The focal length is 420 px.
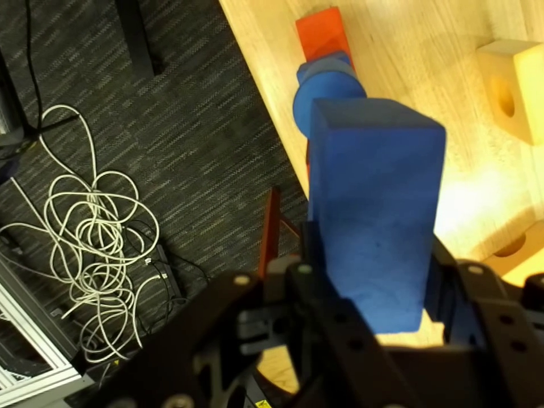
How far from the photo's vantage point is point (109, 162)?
149.4 centimetres

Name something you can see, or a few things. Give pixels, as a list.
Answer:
- blue cylinder (311, 92)

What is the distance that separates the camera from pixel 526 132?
326 millimetres

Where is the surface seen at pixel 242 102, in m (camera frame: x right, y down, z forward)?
(-0.097, -0.335, 1.381)

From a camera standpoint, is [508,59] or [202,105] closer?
[508,59]

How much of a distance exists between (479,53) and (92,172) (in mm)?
1417

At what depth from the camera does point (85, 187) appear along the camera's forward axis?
1.53 meters

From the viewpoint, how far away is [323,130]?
0.480 ft

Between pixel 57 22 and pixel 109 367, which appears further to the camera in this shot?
pixel 109 367

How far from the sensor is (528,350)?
0.274 feet

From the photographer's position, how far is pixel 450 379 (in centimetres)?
8.4

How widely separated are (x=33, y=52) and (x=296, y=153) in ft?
4.25

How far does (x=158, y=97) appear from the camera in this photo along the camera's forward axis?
1.40 meters

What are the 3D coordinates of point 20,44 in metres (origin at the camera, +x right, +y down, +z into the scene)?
(-0.795, -0.506, 1.356)

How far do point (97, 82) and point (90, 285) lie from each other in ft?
2.59

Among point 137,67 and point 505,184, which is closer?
point 505,184

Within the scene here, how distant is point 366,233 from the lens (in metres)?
0.14

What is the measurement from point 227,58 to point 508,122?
110.4cm
